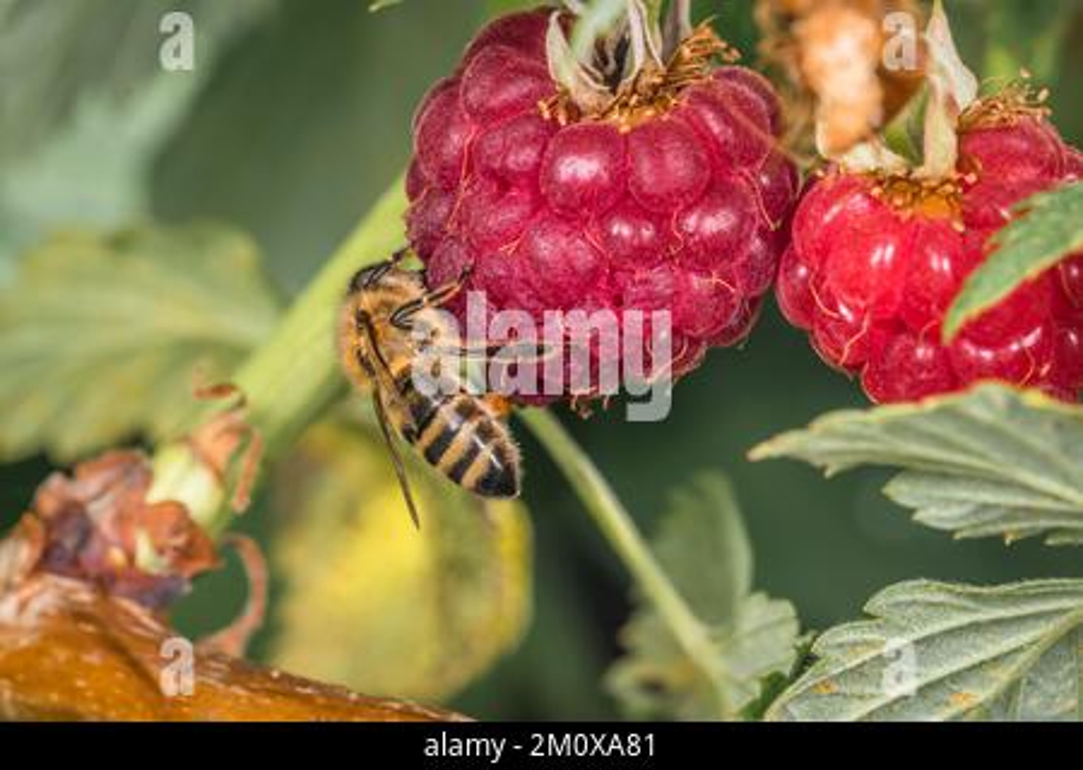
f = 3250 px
Find the distance between the ripe red raspberry at <600, 191> and the plant stem at <285, 369>. (Unit: centimeters)
My estimate is 3.2 centimeters.
the camera and point <263, 102> less than 60 centimeters apart? Return a boolean.
True
In this picture, how far from the camera is the thorny stem at <626, 542> (centimeters)?
I'd say 18.9 centimeters.
